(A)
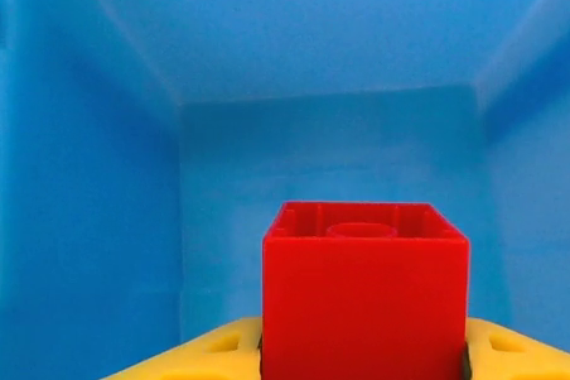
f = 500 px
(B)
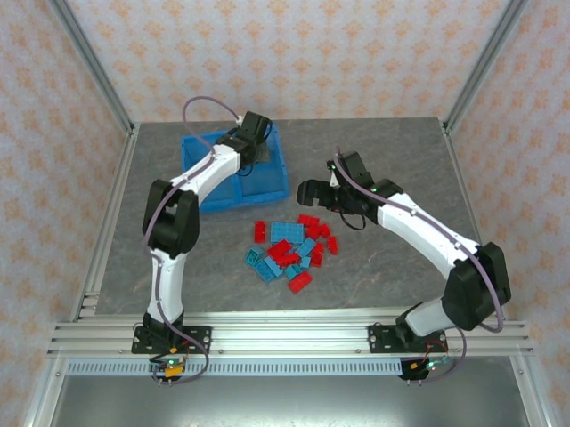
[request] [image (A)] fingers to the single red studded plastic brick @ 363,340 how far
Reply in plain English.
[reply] approx 2.4cm
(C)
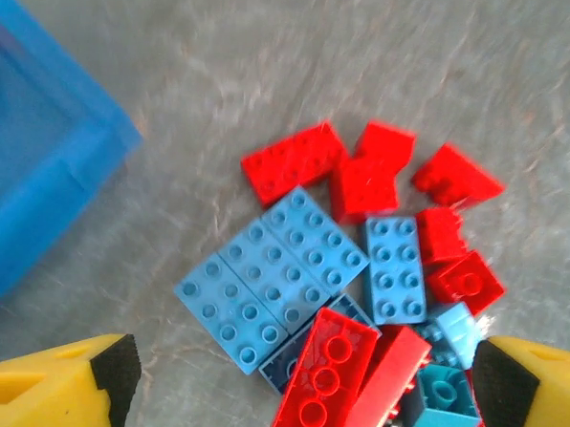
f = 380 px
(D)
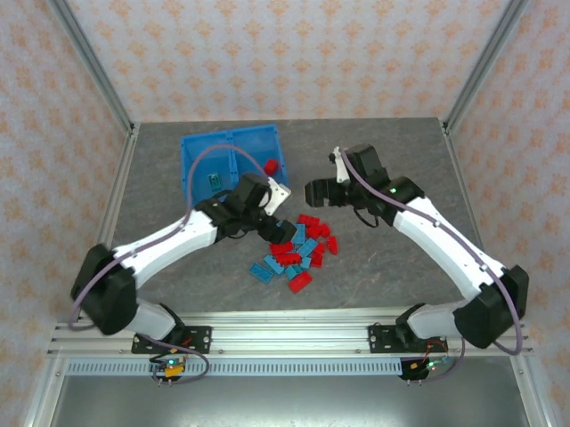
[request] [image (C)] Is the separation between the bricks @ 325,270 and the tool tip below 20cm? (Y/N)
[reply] Y
